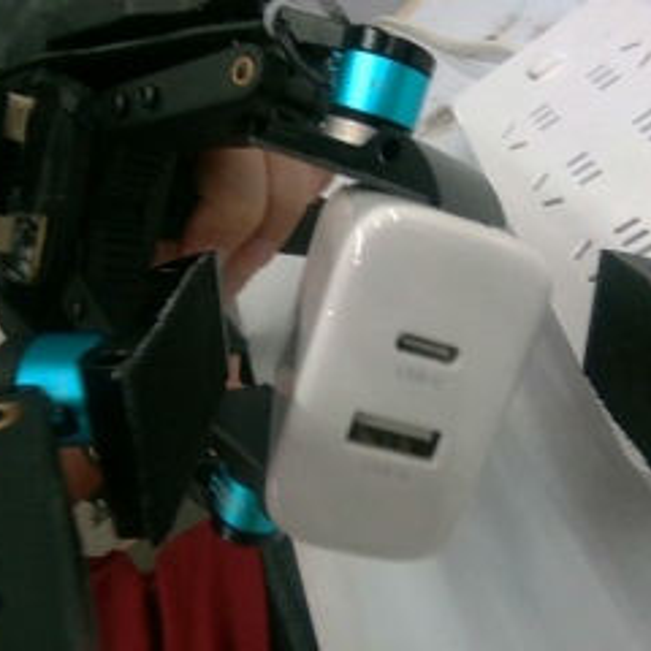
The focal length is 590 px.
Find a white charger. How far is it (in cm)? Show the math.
Pixel: (421, 305)
Edges: (337, 550), (449, 215)
Apparent size = √((449 - 337)² + (550 - 215)²) = 353 px
Actual size ≈ 4.7 cm
Depth = focal length · actual size / apparent size = 590 · 4.7 / 353 = 7.9 cm
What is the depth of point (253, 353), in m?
0.332
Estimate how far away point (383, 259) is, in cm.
7.0
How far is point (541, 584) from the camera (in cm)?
16.4
